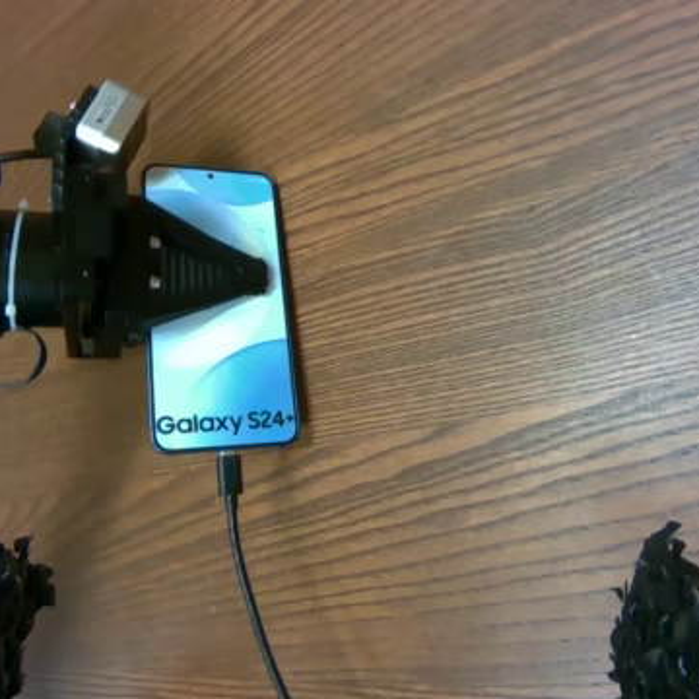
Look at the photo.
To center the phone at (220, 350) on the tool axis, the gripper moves 5.9 cm left and 6.4 cm down.
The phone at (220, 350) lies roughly 23.6 cm from the fingertips.
